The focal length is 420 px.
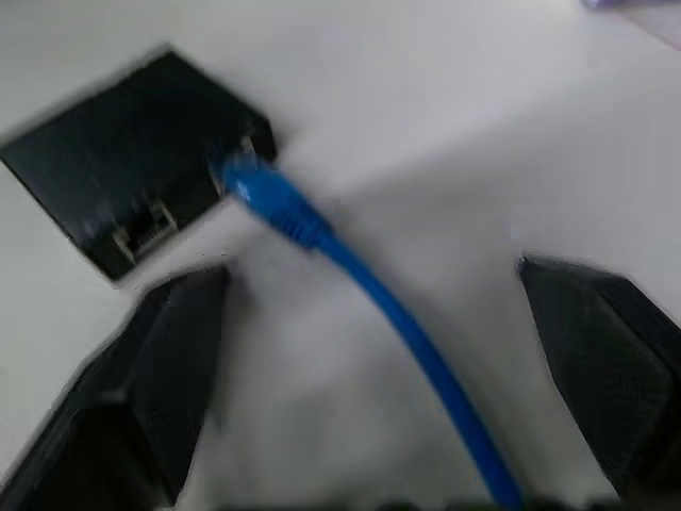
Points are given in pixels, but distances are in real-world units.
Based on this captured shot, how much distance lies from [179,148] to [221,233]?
0.024 metres

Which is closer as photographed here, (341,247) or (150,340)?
(150,340)

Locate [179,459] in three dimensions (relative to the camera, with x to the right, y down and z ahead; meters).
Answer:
(-0.025, 0.033, 0.067)

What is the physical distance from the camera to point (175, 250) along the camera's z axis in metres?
0.111

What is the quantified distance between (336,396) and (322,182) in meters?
0.059

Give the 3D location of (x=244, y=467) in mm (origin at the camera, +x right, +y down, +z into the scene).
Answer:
(-18, 42, 83)

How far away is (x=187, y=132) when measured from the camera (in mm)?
108

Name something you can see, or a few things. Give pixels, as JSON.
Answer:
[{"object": "blue cable", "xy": [351, 266]}]

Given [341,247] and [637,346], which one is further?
[341,247]

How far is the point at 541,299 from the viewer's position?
84 mm

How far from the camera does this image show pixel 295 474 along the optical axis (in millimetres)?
83

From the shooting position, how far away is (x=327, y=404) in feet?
0.292

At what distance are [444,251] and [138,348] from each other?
0.238ft

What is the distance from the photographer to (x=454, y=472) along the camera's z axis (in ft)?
0.264

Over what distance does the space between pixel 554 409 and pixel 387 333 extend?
0.037 metres

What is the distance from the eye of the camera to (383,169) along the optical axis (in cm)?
12.1

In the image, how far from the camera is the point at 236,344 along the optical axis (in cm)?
9.7
